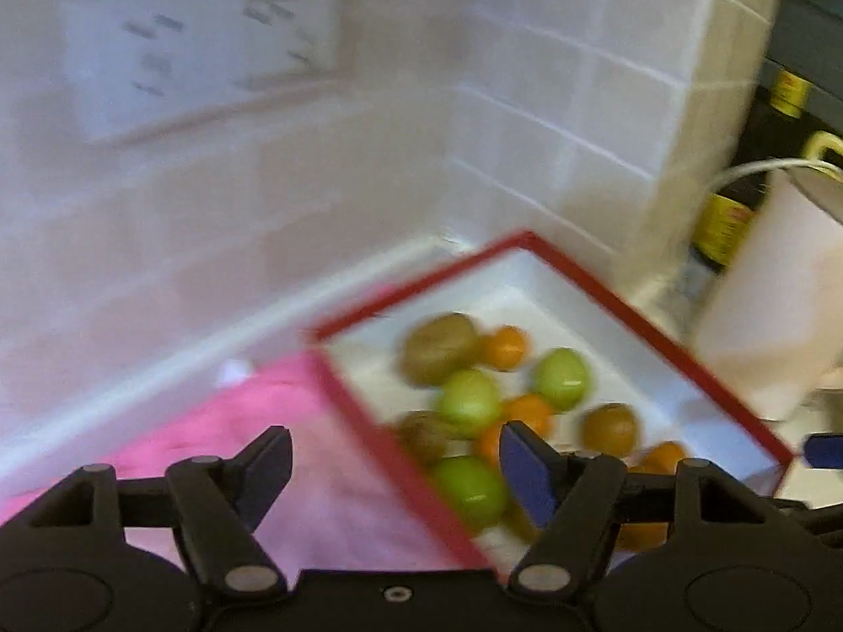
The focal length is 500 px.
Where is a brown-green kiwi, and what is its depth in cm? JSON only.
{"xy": [445, 345], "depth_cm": 35.9}
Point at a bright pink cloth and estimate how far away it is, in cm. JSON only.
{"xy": [340, 517], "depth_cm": 30.2}
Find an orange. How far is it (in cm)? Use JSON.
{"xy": [504, 351], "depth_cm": 38.4}
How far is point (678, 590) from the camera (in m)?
0.051
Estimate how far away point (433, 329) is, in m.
0.364
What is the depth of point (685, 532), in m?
0.062
